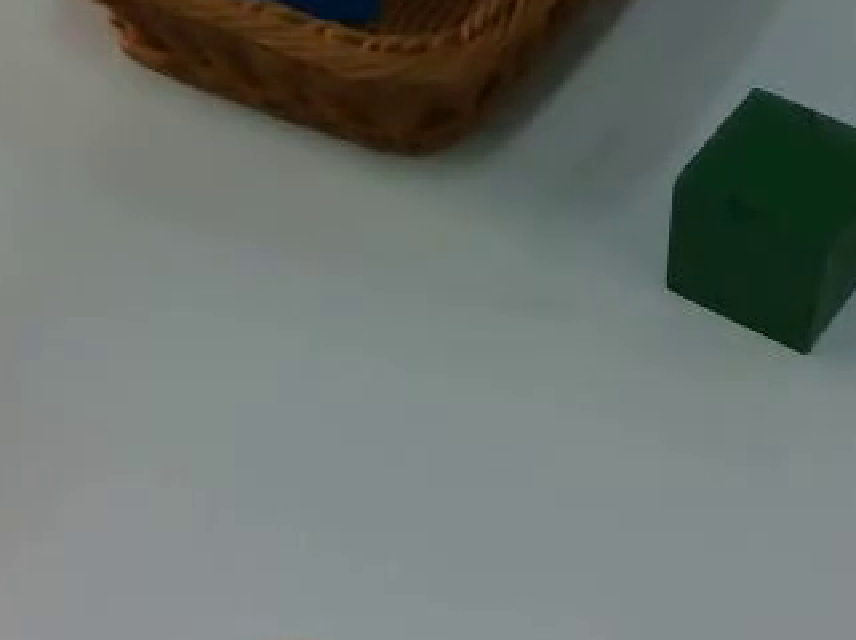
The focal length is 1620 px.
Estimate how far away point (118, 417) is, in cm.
49.3
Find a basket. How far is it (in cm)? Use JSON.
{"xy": [329, 46], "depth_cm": 50.0}
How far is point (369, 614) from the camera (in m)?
0.443
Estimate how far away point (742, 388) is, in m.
0.486
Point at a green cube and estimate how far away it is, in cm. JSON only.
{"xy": [780, 220], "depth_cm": 46.4}
